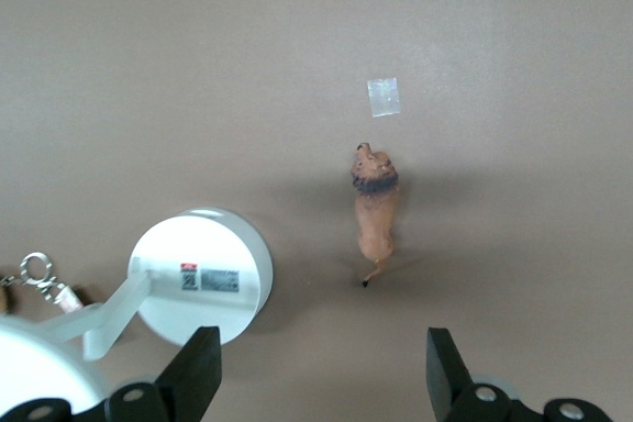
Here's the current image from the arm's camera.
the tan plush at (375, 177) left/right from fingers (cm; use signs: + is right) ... 2.7
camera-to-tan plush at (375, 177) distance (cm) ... 29.0
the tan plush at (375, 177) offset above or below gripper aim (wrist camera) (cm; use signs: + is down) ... -5.5
